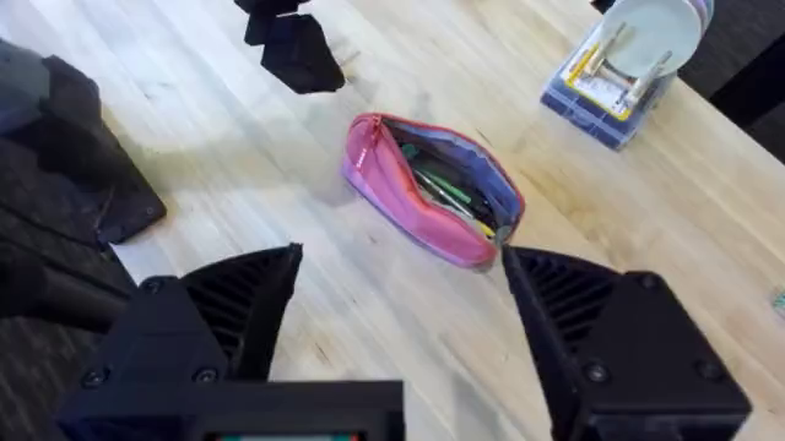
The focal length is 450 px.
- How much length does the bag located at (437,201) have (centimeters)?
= 22.6
